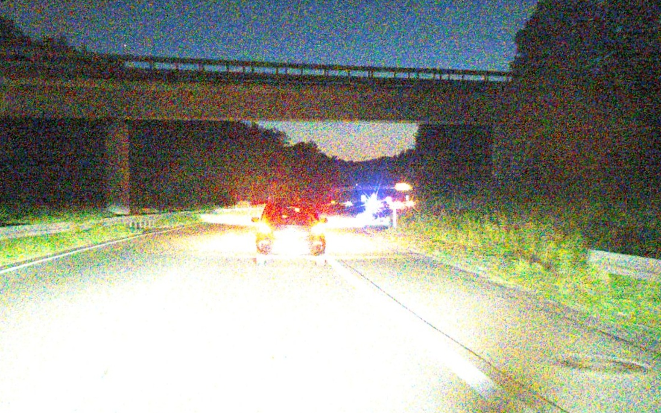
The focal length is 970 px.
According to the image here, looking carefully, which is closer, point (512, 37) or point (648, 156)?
point (648, 156)

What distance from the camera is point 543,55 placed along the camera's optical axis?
6628 centimetres

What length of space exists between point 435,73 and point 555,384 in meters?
44.3

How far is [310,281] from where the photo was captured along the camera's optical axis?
18.3 meters

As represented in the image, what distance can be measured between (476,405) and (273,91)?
39.6 metres

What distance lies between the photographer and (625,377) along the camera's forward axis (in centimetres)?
891

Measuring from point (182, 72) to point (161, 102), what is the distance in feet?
5.58

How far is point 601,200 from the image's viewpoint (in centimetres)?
3302

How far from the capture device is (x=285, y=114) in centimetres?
4872

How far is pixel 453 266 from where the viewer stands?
23.2 meters

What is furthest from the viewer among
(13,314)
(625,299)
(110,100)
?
(110,100)

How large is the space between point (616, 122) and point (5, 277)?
883 inches

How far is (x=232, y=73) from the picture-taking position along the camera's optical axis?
153ft

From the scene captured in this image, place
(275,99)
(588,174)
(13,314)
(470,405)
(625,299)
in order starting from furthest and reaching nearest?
(275,99) > (588,174) > (625,299) > (13,314) > (470,405)

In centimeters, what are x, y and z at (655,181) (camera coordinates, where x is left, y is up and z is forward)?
(-971, 73, 3008)

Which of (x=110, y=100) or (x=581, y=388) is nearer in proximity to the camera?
(x=581, y=388)

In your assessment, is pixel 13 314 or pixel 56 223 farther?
pixel 56 223

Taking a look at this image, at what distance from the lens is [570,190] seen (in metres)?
38.7

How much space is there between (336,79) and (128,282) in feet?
109

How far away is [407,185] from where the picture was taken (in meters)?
65.1

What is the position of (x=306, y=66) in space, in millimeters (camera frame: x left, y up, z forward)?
(1240, 6648, 48616)

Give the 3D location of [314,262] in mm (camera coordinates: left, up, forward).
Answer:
(395, -1313, 23892)

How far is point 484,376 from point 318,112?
4130cm
